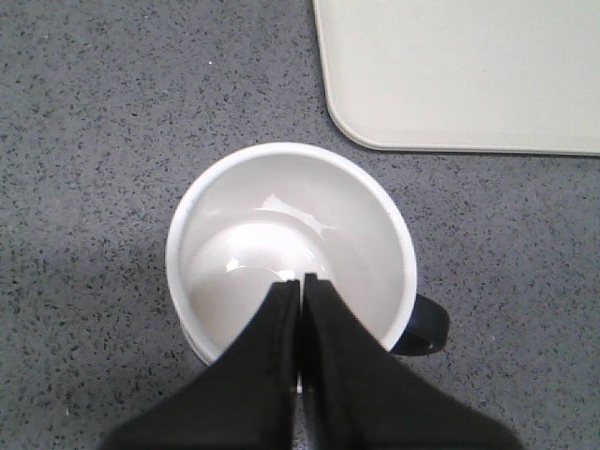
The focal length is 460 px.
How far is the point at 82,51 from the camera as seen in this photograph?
27.4cm

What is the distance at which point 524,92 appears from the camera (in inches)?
13.72

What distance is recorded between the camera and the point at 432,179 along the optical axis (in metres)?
0.301

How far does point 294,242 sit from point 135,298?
0.084m

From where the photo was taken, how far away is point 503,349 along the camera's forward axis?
269 millimetres

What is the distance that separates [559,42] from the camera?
0.379 metres

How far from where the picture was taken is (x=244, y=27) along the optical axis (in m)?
0.310

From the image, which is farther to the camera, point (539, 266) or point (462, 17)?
point (462, 17)

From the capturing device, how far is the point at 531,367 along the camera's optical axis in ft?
0.881

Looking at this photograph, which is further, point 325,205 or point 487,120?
point 487,120

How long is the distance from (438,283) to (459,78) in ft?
0.515

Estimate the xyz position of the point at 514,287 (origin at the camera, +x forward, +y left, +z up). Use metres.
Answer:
(0.286, -0.132, -0.051)

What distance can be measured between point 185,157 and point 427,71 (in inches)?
7.28

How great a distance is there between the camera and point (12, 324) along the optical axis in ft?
0.702

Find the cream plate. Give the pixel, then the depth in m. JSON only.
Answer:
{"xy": [470, 75], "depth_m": 0.342}

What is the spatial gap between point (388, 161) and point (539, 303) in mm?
127

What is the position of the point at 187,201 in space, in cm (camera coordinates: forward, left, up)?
(16.7, 4.1, 0.1)

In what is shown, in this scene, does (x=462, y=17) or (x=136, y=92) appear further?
(x=462, y=17)

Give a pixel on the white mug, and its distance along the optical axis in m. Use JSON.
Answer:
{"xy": [271, 210], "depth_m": 0.223}
